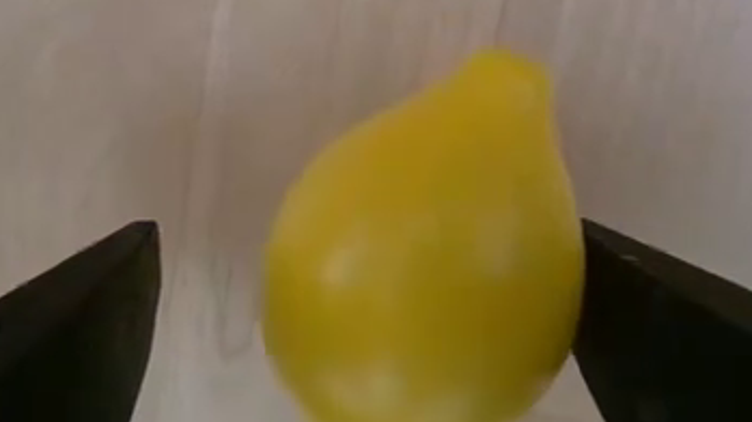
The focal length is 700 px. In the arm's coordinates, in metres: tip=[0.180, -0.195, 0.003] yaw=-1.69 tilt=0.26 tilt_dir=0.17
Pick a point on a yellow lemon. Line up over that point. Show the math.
Yellow lemon: at (427, 263)
Where the gripper would land: (340, 250)
Error right in the image ~ 0.011 m
Error up in the image ~ 0.003 m
Image right, in the arm's axes = (cos(yaw), sin(yaw)) = (cos(-1.69), sin(-1.69)) = (-0.119, -0.993)
Image up, in the arm's axes = (-sin(yaw), cos(yaw)) = (0.993, -0.119)
Move = error right * image right + error up * image up = 0.011 * (-0.119, -0.993) + 0.003 * (0.993, -0.119) = (0.002, -0.011) m
Goal = tip + move = (0.180, -0.195) + (0.002, -0.011) = (0.182, -0.206) m
Length of the move = sqrt(0.002**2 + (-0.011)**2) = 0.011 m
Lined up to begin with (within 0.02 m)? 0.011 < 0.02, so yes
